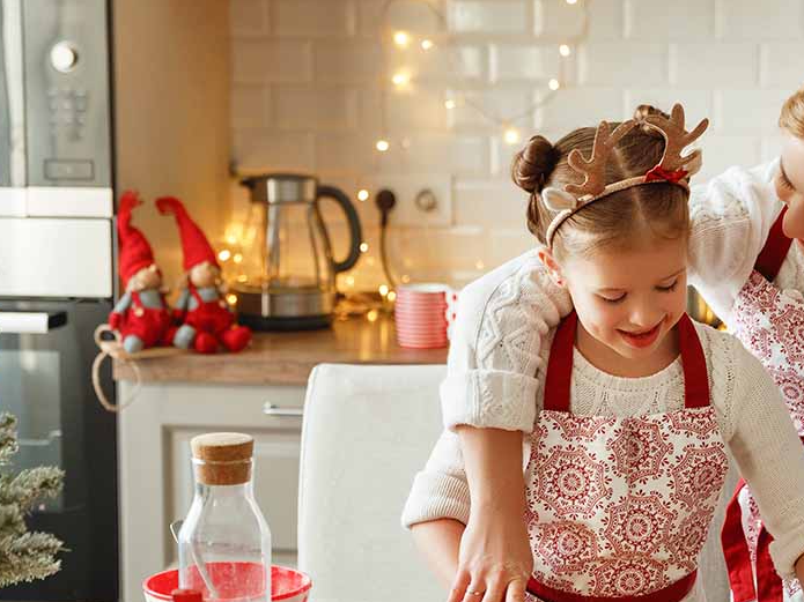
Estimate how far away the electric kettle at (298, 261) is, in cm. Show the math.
Opposite edges: (296, 173), (296, 330)
True span ≈ 33.8 cm
Apparent span = 330 − 173 = 157 px
Focal length ≈ 1540 px
Distance from the camera = focal length × true span ÷ apparent span = 1540 × 33.8 ÷ 157 = 331.5 cm
